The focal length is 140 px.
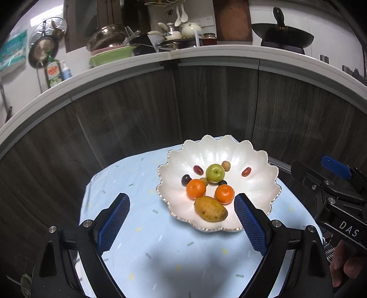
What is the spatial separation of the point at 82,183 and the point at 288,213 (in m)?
0.678

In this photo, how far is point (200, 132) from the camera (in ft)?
2.208

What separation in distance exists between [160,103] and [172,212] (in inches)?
19.72

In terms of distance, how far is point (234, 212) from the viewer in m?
0.280

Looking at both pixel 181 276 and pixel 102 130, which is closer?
pixel 181 276

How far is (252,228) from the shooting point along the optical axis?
0.074m

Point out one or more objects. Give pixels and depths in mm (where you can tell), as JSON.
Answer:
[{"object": "white scalloped bowl", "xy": [252, 183], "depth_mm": 328}, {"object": "light blue cloth", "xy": [142, 206], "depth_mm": 329}, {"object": "yellow-brown mango", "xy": [210, 211], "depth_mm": 259}, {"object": "wok", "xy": [283, 37]}, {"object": "green apple", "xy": [215, 173], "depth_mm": 329}]

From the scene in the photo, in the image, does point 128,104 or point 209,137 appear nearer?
point 209,137

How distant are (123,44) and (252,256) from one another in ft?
3.399

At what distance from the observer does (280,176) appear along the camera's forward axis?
18.42 inches

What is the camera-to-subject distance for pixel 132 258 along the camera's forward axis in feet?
0.730

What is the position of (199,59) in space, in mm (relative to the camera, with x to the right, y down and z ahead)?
(69, -368, 445)

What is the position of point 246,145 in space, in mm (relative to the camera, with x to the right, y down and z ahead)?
(184, -27, 372)

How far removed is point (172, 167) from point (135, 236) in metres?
0.194

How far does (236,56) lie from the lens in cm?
33.6

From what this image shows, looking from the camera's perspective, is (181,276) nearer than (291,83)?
Yes

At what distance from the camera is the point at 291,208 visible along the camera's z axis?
0.250 m

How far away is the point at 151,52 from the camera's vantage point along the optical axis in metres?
0.834
